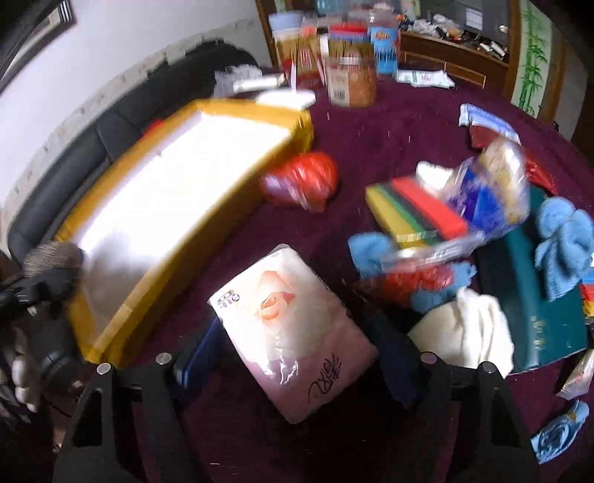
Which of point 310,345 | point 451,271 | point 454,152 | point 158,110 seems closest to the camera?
point 310,345

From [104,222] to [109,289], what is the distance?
13.0 cm

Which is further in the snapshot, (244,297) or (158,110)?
(158,110)

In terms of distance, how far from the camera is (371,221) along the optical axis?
0.184 metres

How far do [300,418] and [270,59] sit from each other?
74.23 inches

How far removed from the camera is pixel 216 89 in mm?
768

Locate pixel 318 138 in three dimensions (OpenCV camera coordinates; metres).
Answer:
(0.028, -0.140, 0.261)

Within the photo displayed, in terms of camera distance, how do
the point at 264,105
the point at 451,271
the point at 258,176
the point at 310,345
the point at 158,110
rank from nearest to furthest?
the point at 310,345 → the point at 451,271 → the point at 258,176 → the point at 264,105 → the point at 158,110

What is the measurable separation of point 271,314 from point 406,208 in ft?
0.361

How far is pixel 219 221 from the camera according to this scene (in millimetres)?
174

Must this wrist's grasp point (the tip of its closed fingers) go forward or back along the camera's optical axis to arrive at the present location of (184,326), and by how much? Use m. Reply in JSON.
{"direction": "forward", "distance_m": 0.032}

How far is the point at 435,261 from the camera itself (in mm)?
119

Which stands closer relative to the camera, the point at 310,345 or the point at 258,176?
the point at 310,345

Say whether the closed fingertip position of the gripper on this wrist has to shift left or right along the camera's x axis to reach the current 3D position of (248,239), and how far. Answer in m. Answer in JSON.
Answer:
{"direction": "left", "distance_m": 0.042}

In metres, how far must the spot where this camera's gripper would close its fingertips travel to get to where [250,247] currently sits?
0.083

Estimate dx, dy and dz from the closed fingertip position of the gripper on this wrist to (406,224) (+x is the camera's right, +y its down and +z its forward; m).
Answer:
(0.068, -0.053, 0.002)

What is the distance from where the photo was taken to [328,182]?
0.183 metres

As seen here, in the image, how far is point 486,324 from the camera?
8.8 cm

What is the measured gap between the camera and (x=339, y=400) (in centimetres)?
11.8

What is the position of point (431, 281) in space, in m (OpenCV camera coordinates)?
(0.081, 0.018, 0.119)

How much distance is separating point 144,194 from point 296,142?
0.212 meters

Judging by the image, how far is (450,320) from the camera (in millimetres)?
101

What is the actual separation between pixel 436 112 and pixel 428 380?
1.280 ft

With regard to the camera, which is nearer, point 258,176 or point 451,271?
point 451,271

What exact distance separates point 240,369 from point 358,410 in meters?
0.083

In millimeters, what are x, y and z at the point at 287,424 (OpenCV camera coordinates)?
(-6, 111, 115)

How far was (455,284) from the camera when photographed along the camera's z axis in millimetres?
113
